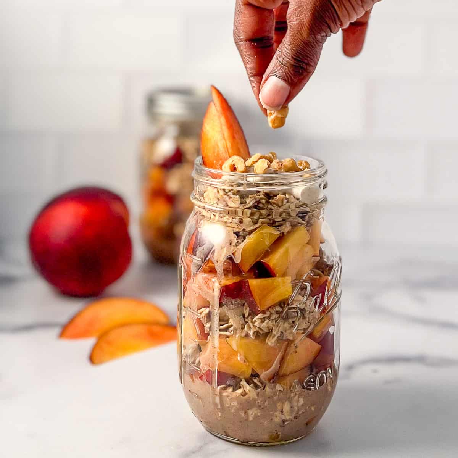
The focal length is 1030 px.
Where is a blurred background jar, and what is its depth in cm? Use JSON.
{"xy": [169, 166], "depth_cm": 72.3}
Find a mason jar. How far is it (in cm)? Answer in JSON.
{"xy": [258, 303], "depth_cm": 48.5}
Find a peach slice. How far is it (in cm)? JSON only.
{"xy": [111, 316], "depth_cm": 64.0}
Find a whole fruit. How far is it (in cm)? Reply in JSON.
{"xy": [82, 241], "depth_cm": 67.5}
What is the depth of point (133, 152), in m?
0.789
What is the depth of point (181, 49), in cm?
76.7
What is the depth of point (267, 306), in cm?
48.5
